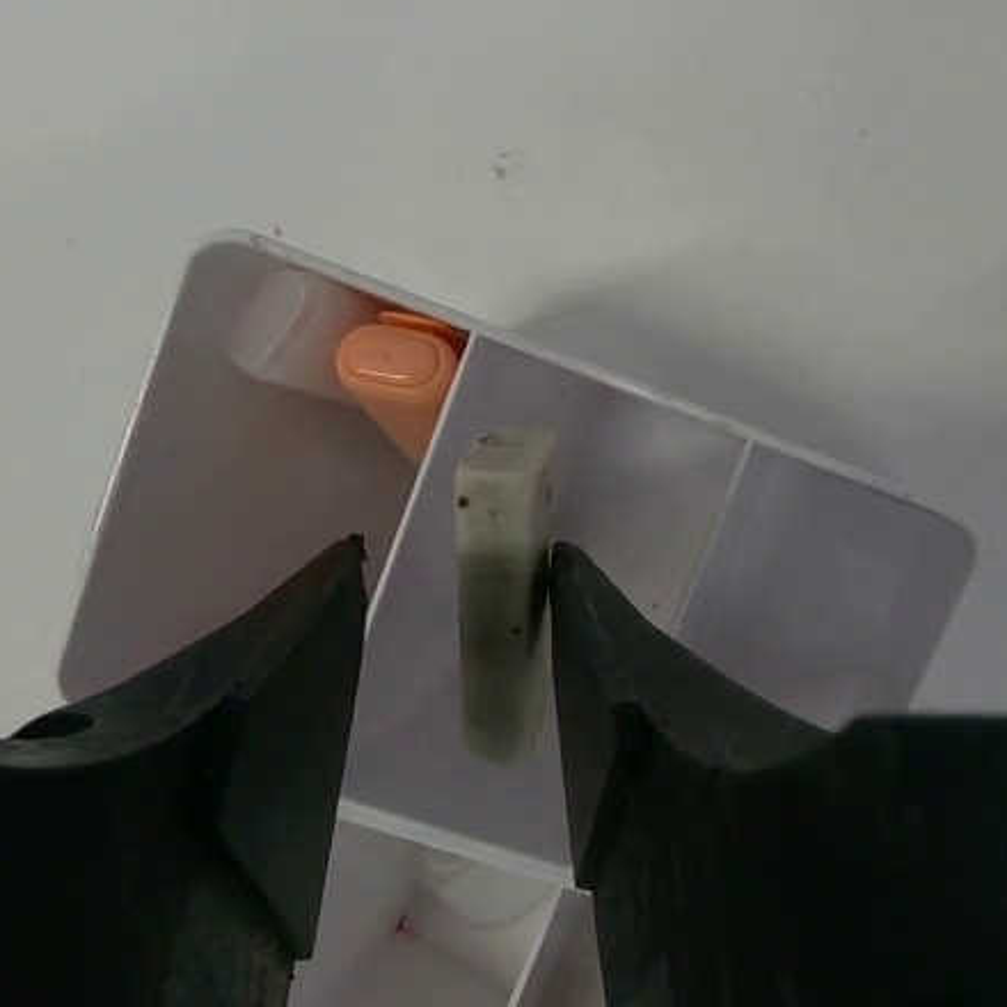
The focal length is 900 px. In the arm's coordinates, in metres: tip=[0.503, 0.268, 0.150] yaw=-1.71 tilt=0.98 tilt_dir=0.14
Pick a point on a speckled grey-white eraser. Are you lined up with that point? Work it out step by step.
Speckled grey-white eraser: pixel (504, 596)
Spot straight below the gripper: (634, 536)
Gap right in the picture ~ 0.015 m, after correcting for the viewing angle (in raw pixels, the point is left of the landing spot)
Gap up in the picture ~ -0.003 m
Picture right, in the arm's axes = (cos(yaw), sin(yaw)) = (cos(-1.71), sin(-1.71)) = (-0.139, -0.990)
Picture up, in the arm's axes = (-sin(yaw), cos(yaw)) = (0.990, -0.139)
Move = gap right * picture right + gap up * picture up = 0.015 * (-0.139, -0.990) + (-0.003) * (0.990, -0.139) = (-0.005, -0.014) m
Target = tip + move = (0.503, 0.268) + (-0.005, -0.014) = (0.498, 0.254) m
Length of the move = sqrt((-0.005)**2 + (-0.014)**2) = 0.015 m
Lined up (within 0.02 m)? 0.015 < 0.02, so yes
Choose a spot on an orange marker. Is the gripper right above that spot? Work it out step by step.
Orange marker: pixel (390, 360)
Spot straight below the gripper: (634, 536)
Gap right in the picture ~ -0.016 m
Gap up in the picture ~ 0.036 m
Picture right, in the arm's axes = (cos(yaw), sin(yaw)) = (cos(-1.71), sin(-1.71)) = (-0.139, -0.990)
Picture up, in the arm's axes = (-sin(yaw), cos(yaw)) = (0.990, -0.139)
Move = gap right * picture right + gap up * picture up = -0.016 * (-0.139, -0.990) + 0.036 * (0.990, -0.139) = (0.038, 0.011) m
Target = tip + move = (0.503, 0.268) + (0.038, 0.011) = (0.541, 0.279) m
Length of the move = sqrt(0.038**2 + 0.011**2) = 0.040 m
Lined up (within 0.02 m)? 0.040 >= 0.02, so no
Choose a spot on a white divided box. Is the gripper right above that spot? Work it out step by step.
White divided box: pixel (836, 486)
Spot straight below the gripper: (634, 536)
Gap right in the picture ~ 0.059 m
Gap up in the picture ~ 0.013 m
Picture right, in the arm's axes = (cos(yaw), sin(yaw)) = (cos(-1.71), sin(-1.71)) = (-0.139, -0.990)
Picture up, in the arm's axes = (-sin(yaw), cos(yaw)) = (0.990, -0.139)
Move = gap right * picture right + gap up * picture up = 0.059 * (-0.139, -0.990) + 0.013 * (0.990, -0.139) = (0.005, -0.060) m
Target = tip + move = (0.503, 0.268) + (0.005, -0.060) = (0.508, 0.208) m
Length of the move = sqrt(0.005**2 + (-0.060)**2) = 0.060 m
Lined up (within 0.02 m)? 0.060 >= 0.02, so no
